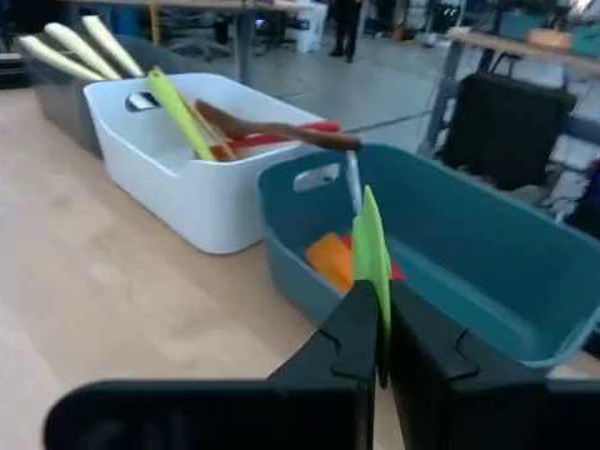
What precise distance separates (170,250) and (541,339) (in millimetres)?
275

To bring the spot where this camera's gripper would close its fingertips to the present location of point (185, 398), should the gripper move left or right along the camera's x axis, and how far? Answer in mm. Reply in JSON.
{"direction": "left", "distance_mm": 31}

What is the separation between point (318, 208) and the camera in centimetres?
32.3

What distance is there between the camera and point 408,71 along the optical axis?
15.648ft

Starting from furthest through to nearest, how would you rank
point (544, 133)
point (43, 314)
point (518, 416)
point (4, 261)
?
point (544, 133)
point (4, 261)
point (43, 314)
point (518, 416)

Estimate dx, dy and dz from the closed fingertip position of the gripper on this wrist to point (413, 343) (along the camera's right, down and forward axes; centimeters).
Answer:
(0.0, 0.2, -3.5)

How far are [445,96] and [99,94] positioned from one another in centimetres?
257.3

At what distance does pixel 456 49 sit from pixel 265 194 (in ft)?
8.482

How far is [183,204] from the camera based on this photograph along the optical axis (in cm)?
31.0

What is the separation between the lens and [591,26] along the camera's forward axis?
193.2 centimetres

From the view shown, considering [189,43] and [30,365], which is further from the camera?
[189,43]

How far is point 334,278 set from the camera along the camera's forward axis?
0.977 ft

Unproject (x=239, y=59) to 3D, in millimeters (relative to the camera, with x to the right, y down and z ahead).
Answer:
(-431, -1196, 2987)

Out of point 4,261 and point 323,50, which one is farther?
point 323,50

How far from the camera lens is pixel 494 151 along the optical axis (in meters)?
2.106

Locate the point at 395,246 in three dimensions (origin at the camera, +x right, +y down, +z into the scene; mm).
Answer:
(82, 19, 339)

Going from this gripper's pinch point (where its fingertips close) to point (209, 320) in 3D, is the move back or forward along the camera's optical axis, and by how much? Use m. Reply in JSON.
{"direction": "forward", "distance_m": 0.159}

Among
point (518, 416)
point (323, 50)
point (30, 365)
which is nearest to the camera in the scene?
point (518, 416)

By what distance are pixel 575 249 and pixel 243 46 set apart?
3007 millimetres

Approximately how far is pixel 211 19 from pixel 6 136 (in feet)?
8.753

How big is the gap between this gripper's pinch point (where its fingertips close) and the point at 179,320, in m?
0.189

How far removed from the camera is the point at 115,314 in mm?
265

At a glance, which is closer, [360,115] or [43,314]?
[43,314]

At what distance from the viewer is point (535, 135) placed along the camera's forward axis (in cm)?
193.9

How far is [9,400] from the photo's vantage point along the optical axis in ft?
0.697

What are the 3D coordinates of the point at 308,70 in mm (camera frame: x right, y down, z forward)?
(94, -1631, 4307)

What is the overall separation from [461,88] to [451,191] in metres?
2.136
